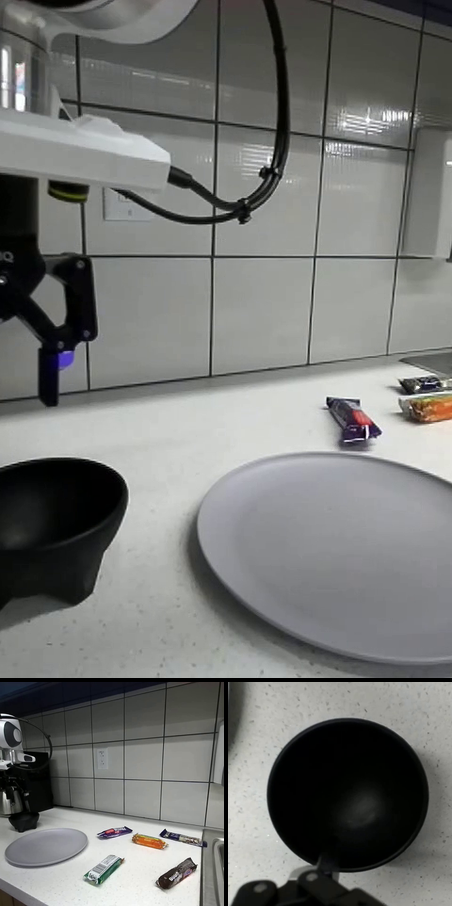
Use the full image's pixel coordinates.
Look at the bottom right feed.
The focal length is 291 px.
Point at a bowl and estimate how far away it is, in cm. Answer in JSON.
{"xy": [348, 793], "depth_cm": 25.9}
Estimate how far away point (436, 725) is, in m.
0.26
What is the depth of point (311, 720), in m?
0.26
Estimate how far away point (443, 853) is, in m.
0.31
